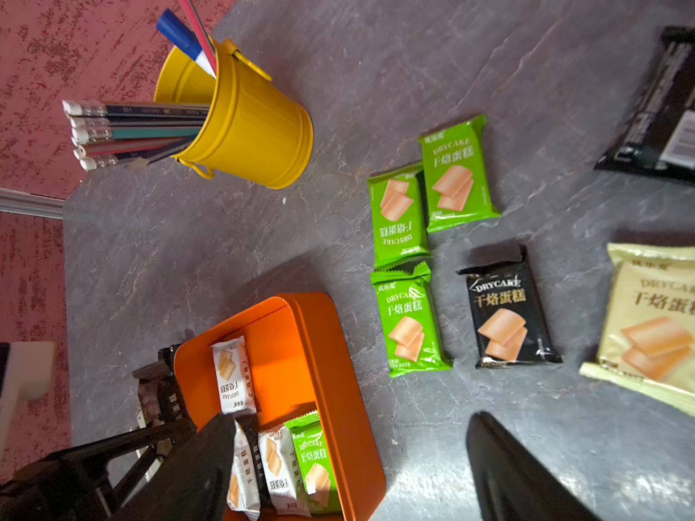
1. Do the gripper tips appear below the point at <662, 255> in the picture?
Yes.
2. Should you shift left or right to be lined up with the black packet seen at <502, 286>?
Easy: right.
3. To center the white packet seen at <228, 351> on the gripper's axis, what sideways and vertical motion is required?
Aligning the claw with the white packet seen at <228, 351> in the gripper frame takes 138 millimetres to the left and 153 millimetres down.
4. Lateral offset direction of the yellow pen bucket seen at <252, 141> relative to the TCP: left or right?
Left.
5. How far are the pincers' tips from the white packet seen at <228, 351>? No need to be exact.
The fingertips are 289 millimetres from the white packet seen at <228, 351>.
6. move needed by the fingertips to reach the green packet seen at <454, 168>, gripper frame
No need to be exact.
79 millimetres to the right, 46 millimetres up and 169 millimetres forward, relative to the hand.
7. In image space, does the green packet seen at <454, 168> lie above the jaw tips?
Yes.
